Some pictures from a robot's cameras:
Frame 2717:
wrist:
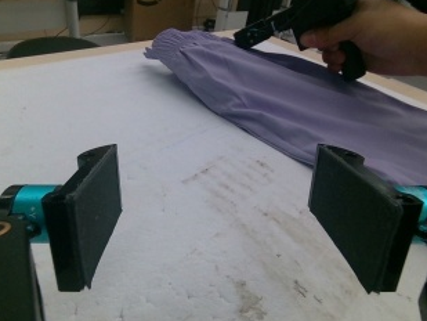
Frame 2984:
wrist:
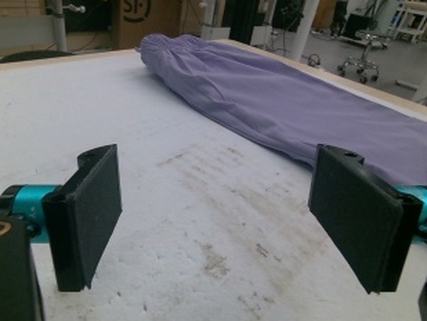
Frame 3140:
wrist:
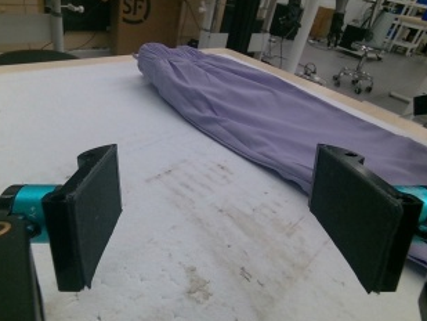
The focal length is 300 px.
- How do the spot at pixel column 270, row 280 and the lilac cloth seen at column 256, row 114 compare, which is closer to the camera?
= spot at pixel column 270, row 280
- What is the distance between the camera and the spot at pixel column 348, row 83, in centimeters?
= 320.0
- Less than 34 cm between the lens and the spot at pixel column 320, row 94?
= no
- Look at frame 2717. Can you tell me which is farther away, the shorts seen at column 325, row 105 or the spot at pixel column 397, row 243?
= shorts seen at column 325, row 105
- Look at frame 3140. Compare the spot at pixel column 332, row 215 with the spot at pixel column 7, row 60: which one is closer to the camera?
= spot at pixel column 332, row 215
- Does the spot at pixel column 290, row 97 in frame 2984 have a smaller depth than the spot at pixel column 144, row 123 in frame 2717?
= no
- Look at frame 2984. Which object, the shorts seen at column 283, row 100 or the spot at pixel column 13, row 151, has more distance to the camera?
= shorts seen at column 283, row 100
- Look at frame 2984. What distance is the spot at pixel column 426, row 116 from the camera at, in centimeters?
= 43.4
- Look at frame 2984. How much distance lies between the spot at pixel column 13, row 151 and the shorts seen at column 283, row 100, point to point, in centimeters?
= 28.4
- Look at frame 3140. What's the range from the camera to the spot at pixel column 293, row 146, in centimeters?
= 30.3
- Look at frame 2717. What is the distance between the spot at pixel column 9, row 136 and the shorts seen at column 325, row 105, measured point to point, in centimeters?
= 29.9
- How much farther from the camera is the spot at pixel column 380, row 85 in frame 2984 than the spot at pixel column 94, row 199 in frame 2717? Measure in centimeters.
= 286.8
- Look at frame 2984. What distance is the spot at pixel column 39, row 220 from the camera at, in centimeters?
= 7.2
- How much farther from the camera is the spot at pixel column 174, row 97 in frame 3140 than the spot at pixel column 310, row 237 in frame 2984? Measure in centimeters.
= 13.2
